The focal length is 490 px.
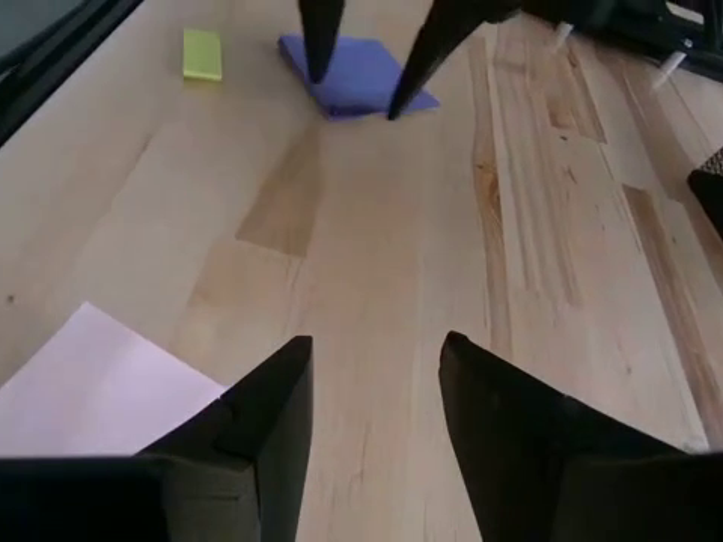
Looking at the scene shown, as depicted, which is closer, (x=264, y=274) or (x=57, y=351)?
(x=57, y=351)

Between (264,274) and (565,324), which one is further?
(565,324)

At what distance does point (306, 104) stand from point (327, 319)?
0.143 meters

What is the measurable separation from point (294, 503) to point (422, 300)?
0.141 m

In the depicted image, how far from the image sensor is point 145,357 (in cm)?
14.8

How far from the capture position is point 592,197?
0.300m

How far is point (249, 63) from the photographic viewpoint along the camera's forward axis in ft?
0.940

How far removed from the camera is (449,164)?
11.01 inches

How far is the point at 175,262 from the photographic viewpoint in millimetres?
190

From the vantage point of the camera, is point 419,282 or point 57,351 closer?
point 57,351

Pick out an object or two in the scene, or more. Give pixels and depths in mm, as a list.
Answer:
- yellow eraser [201, 54]: 268 mm

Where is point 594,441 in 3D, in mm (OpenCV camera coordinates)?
(29, 21, 62)

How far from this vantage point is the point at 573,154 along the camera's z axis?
325 millimetres

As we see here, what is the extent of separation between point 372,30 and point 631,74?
24.0cm

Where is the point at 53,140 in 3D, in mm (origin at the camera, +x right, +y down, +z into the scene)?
(-138, -58, 210)

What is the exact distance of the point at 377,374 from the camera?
186mm

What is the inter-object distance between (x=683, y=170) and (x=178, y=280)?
0.348 m

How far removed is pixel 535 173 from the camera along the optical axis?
11.74 inches
